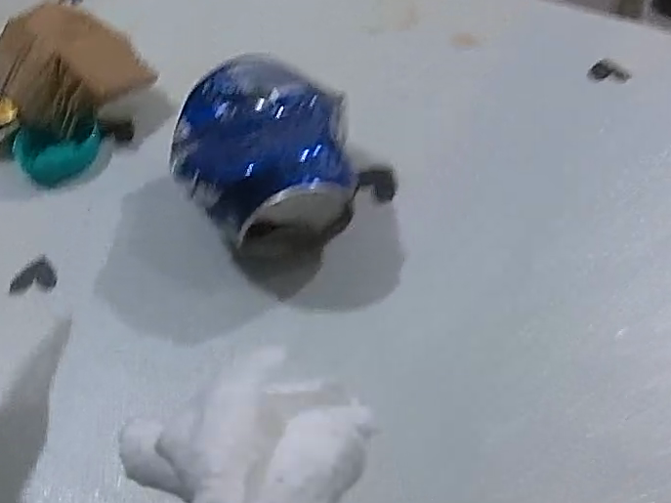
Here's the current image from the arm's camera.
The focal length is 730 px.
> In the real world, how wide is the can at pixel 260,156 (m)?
around 0.079m
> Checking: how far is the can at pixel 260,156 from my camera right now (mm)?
around 302mm
